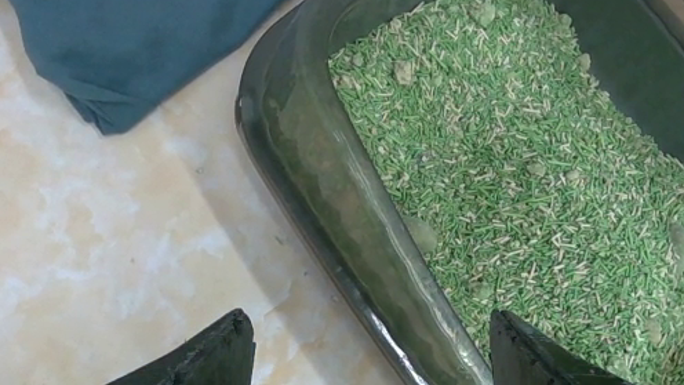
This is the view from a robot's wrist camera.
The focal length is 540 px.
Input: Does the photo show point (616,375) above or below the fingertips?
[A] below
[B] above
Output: A
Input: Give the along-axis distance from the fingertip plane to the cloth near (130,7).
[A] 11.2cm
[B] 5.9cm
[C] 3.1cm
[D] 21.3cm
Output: D
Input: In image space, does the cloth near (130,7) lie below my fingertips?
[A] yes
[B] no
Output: B
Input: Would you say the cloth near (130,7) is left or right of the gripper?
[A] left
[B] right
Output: A
